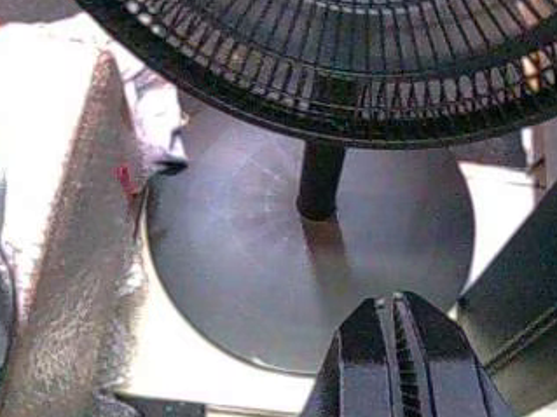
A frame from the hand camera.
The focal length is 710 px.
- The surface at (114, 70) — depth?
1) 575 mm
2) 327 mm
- 1)
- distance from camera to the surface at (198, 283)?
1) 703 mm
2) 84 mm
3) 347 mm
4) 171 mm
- 1)
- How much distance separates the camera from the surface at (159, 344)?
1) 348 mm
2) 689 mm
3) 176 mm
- 2)
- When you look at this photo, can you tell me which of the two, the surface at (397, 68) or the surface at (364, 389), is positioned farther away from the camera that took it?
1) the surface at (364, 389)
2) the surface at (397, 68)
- 2)
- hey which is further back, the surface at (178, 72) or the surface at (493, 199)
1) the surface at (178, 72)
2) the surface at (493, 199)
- 2)
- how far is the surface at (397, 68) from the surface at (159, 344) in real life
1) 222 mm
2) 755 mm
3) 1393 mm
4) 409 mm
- 4)
